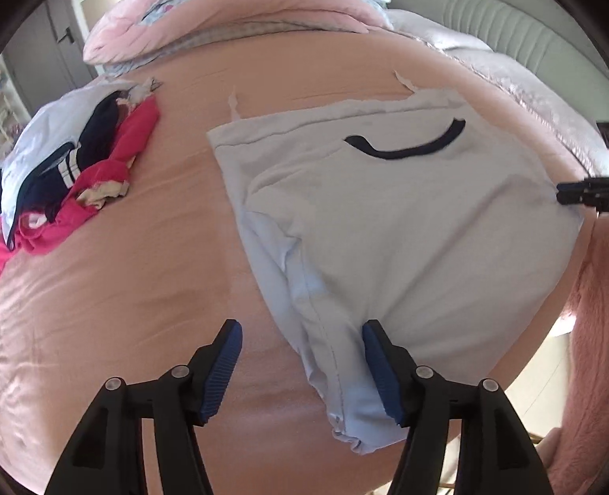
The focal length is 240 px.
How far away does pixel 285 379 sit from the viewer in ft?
0.388

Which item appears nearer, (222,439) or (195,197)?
(222,439)

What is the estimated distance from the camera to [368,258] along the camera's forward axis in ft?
0.464

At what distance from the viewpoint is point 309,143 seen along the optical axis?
20.1cm

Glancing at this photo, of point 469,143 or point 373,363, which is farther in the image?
point 469,143

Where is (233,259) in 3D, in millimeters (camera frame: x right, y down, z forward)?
(-47, 8, 156)

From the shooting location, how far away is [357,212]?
0.519 feet

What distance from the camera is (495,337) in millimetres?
117

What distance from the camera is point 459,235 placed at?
0.496ft

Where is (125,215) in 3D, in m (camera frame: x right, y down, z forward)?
(-0.163, -0.031, 0.177)

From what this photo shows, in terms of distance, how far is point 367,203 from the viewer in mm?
163

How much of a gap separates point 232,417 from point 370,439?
2.96 inches

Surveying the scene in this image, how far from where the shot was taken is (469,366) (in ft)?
0.363

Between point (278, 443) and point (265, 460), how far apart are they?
1.4 cm

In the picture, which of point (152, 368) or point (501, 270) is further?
point (501, 270)

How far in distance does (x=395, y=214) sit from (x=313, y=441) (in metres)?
0.151

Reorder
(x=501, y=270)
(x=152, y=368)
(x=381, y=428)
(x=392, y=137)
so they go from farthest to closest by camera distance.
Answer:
(x=392, y=137) → (x=501, y=270) → (x=152, y=368) → (x=381, y=428)

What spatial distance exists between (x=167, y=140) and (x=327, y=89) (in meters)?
0.215

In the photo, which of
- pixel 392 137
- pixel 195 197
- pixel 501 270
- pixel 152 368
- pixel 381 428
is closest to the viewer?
pixel 381 428

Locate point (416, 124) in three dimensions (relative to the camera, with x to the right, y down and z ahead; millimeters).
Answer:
(127, -141, 229)

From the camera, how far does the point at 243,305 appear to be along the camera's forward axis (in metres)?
0.140

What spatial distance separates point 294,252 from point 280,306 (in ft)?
0.101

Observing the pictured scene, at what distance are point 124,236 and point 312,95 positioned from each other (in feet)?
0.876
